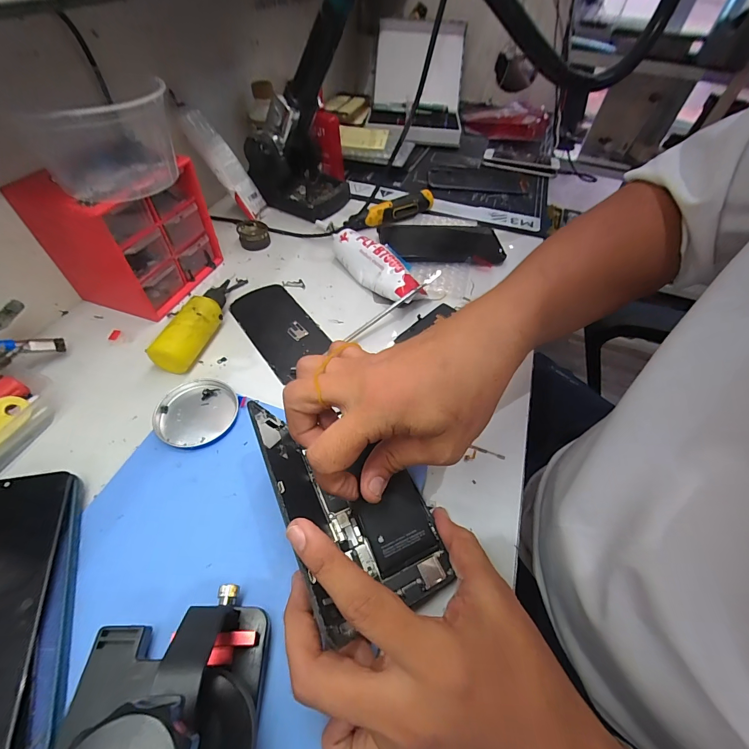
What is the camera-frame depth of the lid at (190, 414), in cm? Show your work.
Edge pixels: (154, 413), (238, 412)
True size across the view ≈ 7.2 cm
Size in the image = √((238 − 154)² + (413 − 412)²) = 84 px
Focal length ≈ 350 px
Depth = focal length × true size ÷ size in the image = 350 × 7.2 ÷ 84 = 30.0 cm
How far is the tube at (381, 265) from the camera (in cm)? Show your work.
Edge pixels: (339, 232), (403, 297)
True size across the view ≈ 11.0 cm
Size in the image = √((403 − 339)² + (297 − 232)²) = 91 px
Depth = focal length × true size ÷ size in the image = 350 × 11.0 ÷ 91 = 42.3 cm
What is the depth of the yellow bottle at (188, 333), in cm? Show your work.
Edge pixels: (230, 281), (157, 367)
True size across the view ≈ 11.3 cm
Size in the image = √((230 − 157)² + (367 − 281)²) = 113 px
Depth = focal length × true size ÷ size in the image = 350 × 11.3 ÷ 113 = 35.0 cm
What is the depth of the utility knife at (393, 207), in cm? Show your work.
Edge pixels: (342, 224), (433, 199)
True size across the view ≈ 13.5 cm
Size in the image = √((433 − 342)² + (224 − 199)²) = 94 px
Depth = focal length × true size ÷ size in the image = 350 × 13.5 ÷ 94 = 50.3 cm
